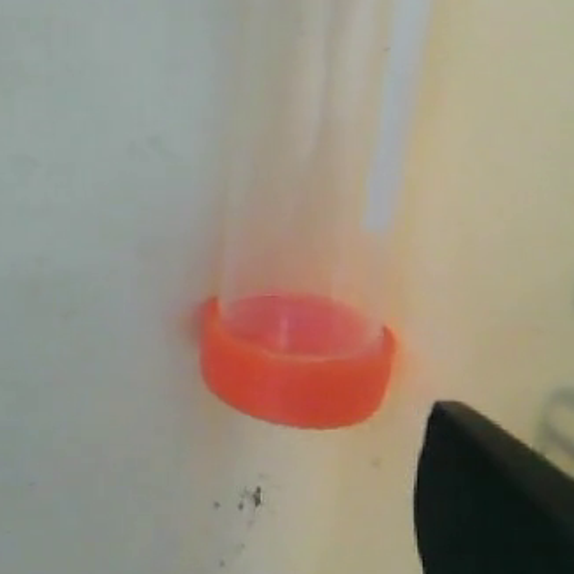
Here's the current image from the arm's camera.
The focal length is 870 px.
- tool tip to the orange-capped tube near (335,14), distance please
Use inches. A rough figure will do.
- 3 inches
